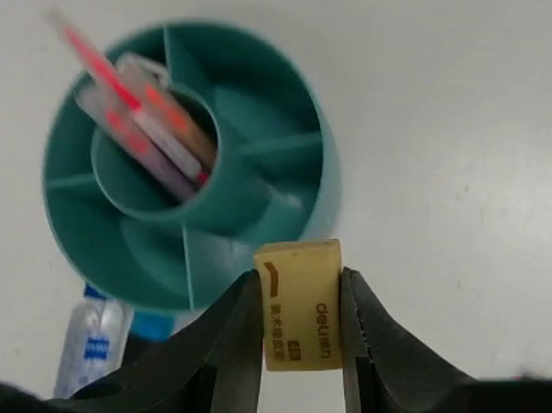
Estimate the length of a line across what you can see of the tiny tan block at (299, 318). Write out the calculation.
Physical size ≈ 3.5 cm
Edges: (297, 241), (301, 369)
Size in the image = √((301 - 297)² + (369 - 241)²) = 128 px
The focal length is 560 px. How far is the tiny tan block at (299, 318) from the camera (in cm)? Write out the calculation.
Distance = focal length · physical size / size in the image = 560 · 3.5 / 128 = 15.3 cm
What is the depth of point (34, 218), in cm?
38.3
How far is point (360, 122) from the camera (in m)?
0.354
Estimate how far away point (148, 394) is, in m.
0.071
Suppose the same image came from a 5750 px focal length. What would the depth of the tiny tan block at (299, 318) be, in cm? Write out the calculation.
Distance = focal length · physical size / size in the image = 5750 · 3.5 / 128 = 157.2 cm
